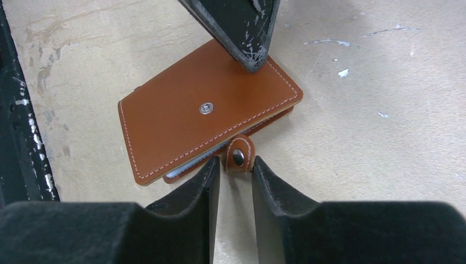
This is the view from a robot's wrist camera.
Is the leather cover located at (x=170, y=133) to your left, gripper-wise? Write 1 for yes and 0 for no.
1
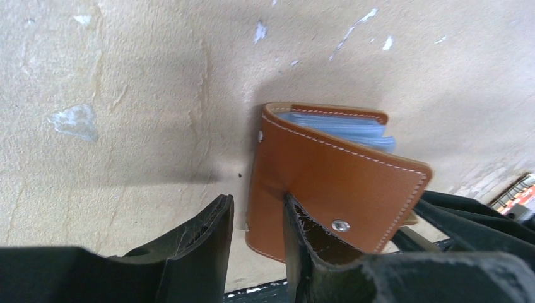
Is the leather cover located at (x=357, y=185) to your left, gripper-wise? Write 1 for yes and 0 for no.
0
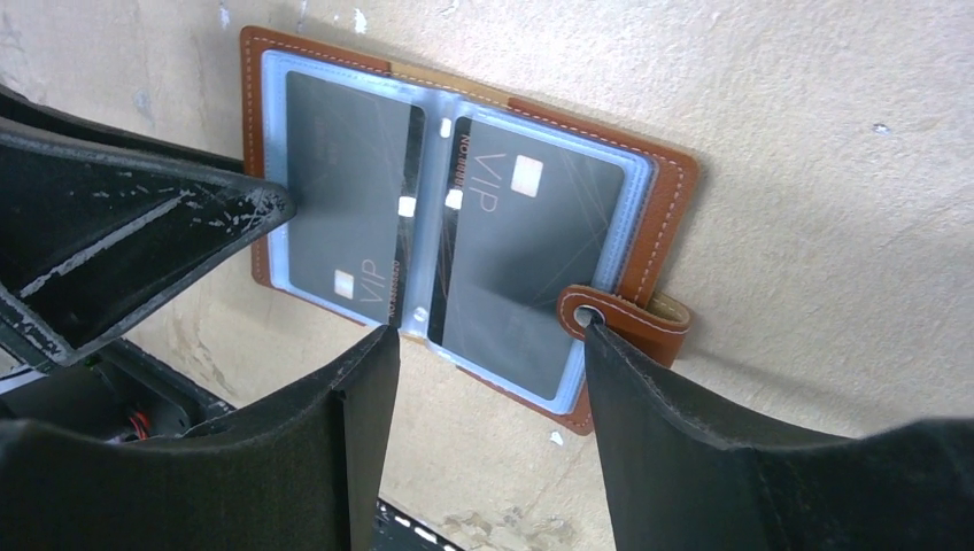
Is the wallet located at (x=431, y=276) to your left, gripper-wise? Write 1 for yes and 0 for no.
1
